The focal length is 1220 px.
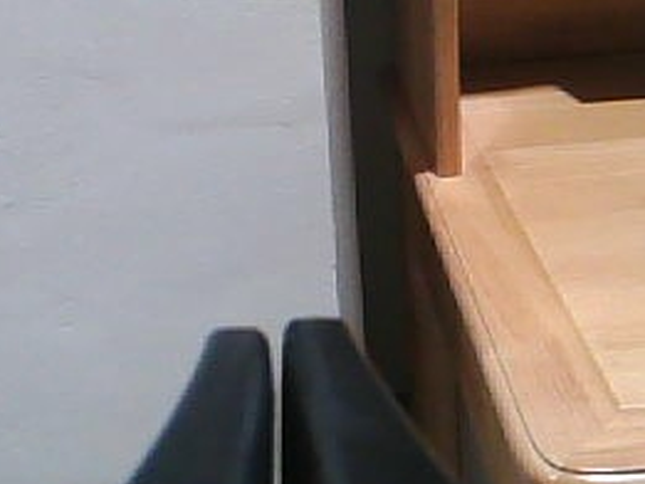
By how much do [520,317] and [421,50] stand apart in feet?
0.80

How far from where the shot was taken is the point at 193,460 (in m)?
0.09

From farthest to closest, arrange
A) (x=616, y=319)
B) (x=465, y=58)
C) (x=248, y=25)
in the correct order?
(x=465, y=58)
(x=248, y=25)
(x=616, y=319)

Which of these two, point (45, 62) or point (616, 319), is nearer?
point (616, 319)

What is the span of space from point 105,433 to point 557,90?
15.69 inches

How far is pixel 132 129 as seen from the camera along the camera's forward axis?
74.6 centimetres

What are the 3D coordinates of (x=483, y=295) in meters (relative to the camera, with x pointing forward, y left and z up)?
(0.615, -0.079, -0.026)

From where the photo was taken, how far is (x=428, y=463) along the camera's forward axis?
9.5 centimetres

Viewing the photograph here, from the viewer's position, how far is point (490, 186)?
0.75 metres

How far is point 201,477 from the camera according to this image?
0.297ft

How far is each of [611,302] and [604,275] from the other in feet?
0.09

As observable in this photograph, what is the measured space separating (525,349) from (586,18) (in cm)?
45.9

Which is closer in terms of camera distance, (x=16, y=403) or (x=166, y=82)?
(x=166, y=82)

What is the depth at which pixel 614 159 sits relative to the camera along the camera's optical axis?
763 millimetres

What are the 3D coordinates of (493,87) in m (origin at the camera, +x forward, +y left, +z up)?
(0.903, -0.126, 0.114)

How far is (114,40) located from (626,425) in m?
0.38

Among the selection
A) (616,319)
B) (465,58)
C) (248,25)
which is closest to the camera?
(616,319)

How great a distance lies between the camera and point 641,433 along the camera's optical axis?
1.660 feet

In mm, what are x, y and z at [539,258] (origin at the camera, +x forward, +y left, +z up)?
(647, -113, -8)

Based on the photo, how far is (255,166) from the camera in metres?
0.76

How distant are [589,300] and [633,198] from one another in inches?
4.91

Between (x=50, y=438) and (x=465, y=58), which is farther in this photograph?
(x=465, y=58)

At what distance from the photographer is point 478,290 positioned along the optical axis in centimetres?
62.3
